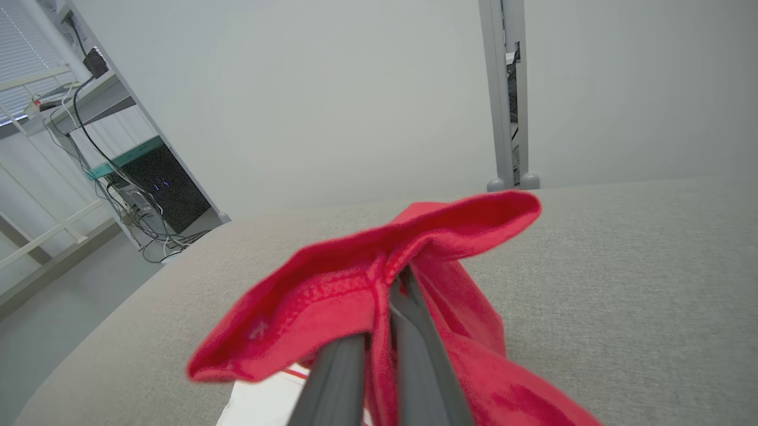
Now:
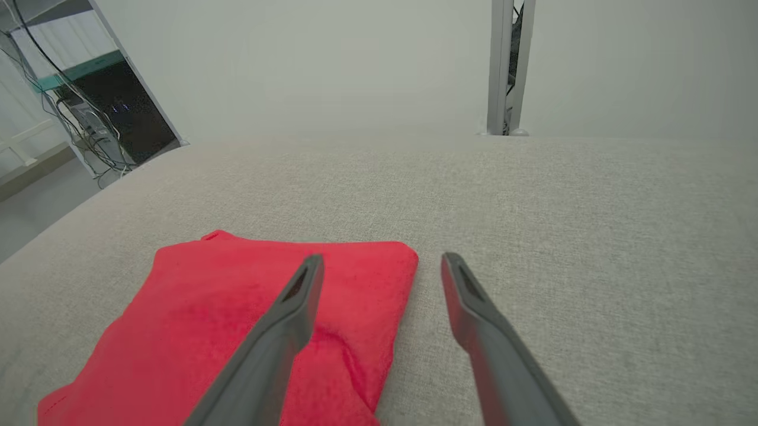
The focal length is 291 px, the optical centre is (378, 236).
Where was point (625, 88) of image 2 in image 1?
[624, 126]
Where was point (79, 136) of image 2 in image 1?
[125, 213]
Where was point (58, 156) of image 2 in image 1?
[106, 232]
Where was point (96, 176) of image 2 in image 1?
[141, 248]
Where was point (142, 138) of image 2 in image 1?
[181, 210]
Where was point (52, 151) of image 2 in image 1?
[101, 228]
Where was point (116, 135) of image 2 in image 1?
[159, 210]
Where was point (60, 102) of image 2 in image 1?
[110, 186]
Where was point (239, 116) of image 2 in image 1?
[270, 187]
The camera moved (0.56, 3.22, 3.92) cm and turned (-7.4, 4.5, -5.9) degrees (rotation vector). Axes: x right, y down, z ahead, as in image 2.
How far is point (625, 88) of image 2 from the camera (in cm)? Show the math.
Match in image 1: (624, 126)
Lens distortion: too large to triangulate
Depth by eye ≈ 49.1 cm
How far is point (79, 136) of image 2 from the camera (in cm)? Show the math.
Match in image 1: (125, 213)
Lens distortion: too large to triangulate
Depth by eye ≈ 134.2 cm
